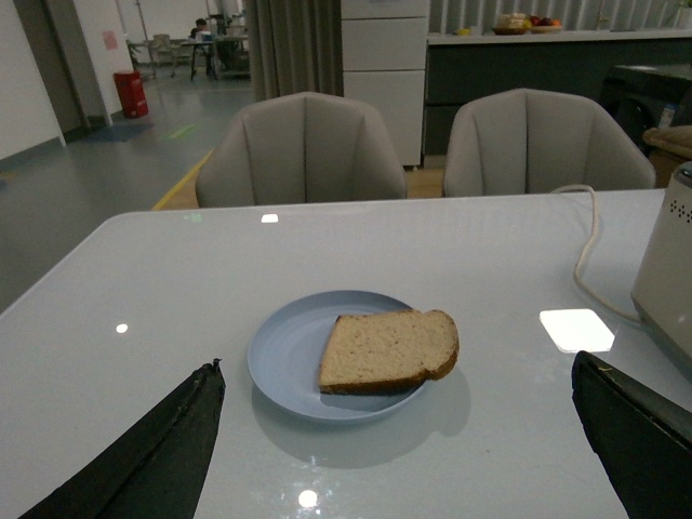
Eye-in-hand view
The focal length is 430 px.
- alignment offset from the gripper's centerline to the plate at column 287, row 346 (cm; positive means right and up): -7, -25
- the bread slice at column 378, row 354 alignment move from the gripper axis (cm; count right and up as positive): 2, -22
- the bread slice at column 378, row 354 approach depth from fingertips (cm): 25
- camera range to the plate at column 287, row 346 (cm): 48
